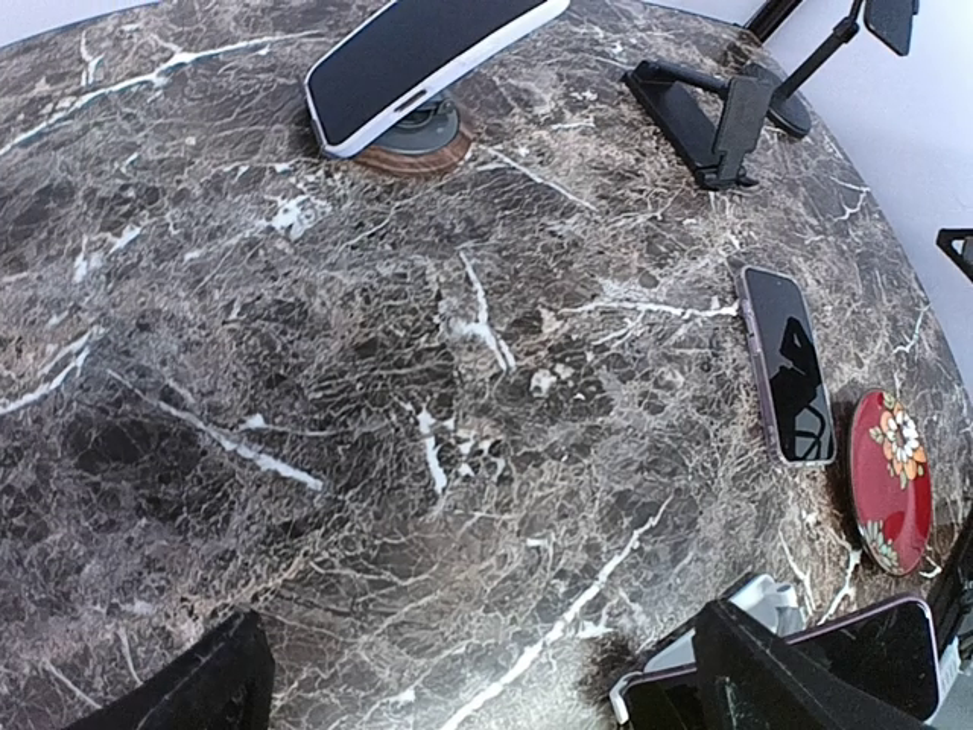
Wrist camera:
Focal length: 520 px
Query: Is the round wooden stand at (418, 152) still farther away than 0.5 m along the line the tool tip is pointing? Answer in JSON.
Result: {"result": false}
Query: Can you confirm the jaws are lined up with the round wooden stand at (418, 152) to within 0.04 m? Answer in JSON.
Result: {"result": false}
